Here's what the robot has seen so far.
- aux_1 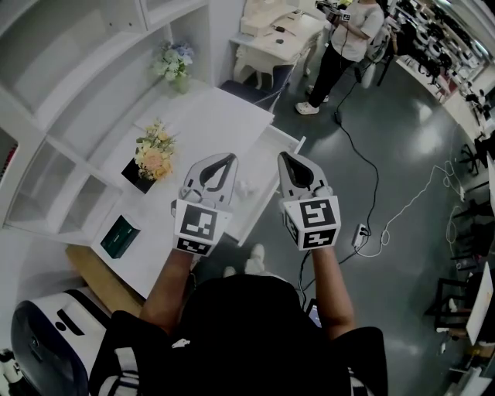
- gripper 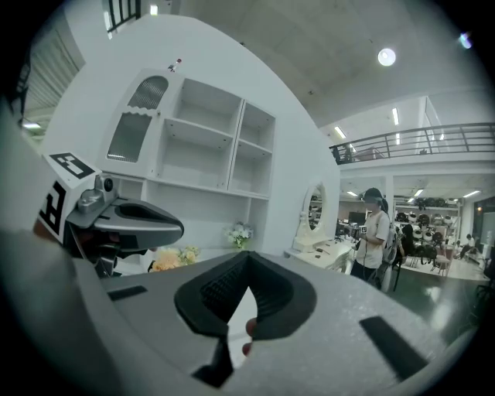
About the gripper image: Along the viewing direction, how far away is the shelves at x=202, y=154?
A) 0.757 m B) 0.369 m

A

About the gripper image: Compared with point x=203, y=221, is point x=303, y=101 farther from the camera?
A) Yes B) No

A

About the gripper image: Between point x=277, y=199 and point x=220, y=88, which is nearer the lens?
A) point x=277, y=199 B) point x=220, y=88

B

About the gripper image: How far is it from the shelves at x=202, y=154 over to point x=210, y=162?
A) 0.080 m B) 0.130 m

A

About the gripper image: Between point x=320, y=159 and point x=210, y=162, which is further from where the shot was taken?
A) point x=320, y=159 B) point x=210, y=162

A

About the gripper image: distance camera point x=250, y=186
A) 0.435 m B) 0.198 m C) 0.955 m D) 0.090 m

C

